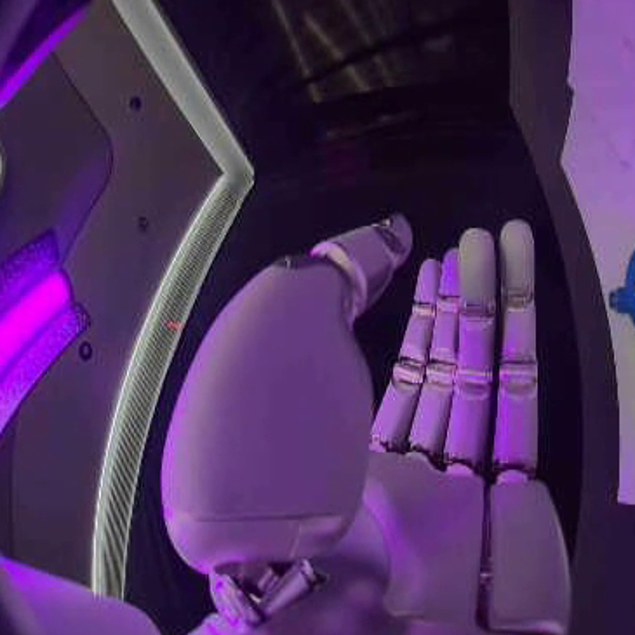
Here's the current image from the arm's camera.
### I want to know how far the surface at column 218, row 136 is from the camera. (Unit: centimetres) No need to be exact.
148 centimetres

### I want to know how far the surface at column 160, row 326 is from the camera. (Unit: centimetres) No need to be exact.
136 centimetres

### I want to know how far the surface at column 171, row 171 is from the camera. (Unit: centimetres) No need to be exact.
129 centimetres

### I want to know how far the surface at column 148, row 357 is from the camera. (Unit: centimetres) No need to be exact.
130 centimetres

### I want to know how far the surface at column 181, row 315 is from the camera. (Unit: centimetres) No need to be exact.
148 centimetres

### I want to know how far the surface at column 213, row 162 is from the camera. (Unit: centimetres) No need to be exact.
153 centimetres

